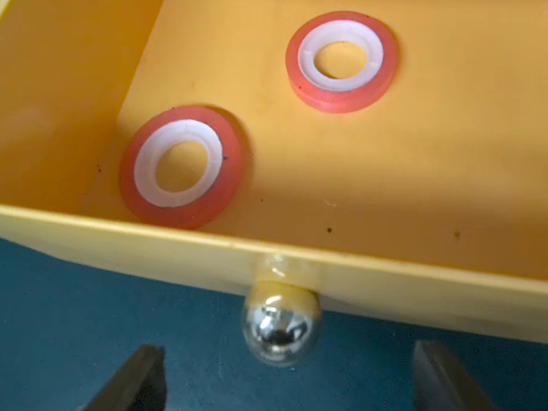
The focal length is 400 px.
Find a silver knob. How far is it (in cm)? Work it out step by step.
Location: (281, 308)
Edge pixels: (243, 317), (319, 333)
Size in the image = sqrt((319 - 243)^2 + (333 - 317)^2) = 78 px
Physical size ≈ 2.1 cm
Distance = focal length * physical size / size in the image = 400 * 2.1 / 78 = 10.8 cm
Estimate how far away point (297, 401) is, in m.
0.225
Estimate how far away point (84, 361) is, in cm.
25.0
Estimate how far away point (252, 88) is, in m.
0.201
